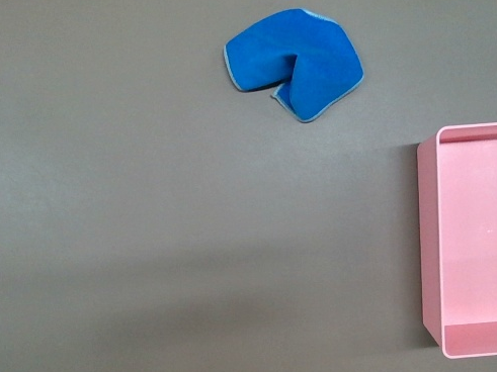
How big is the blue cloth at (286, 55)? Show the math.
Physical span ≈ 15.7 cm
Edges: (261, 21), (326, 107)
Span in the image = √((326 - 261)² + (107 - 21)²) = 108 px
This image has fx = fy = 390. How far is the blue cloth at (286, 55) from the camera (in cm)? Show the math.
Distance = focal length × physical span / span in the image = 390 × 15.7 / 108 = 56.7 cm
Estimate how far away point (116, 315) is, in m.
0.65
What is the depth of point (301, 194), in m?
0.62
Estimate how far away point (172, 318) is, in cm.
65.2
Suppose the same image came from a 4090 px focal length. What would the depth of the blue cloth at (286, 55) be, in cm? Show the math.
Distance = focal length × physical span / span in the image = 4090 × 15.7 / 108 = 594.6 cm
